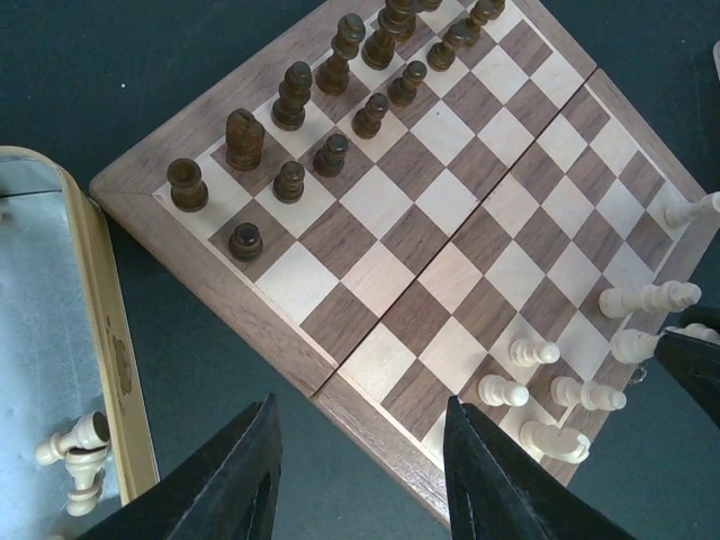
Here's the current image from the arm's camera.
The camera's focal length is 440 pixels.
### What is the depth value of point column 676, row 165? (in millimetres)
approximately 308 millimetres

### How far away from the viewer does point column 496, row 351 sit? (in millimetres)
approximately 245 millimetres

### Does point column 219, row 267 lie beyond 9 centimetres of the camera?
yes

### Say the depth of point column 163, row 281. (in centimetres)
approximately 22.4 centimetres

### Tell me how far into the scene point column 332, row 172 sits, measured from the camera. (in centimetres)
approximately 22.8 centimetres

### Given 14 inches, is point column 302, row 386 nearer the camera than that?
yes

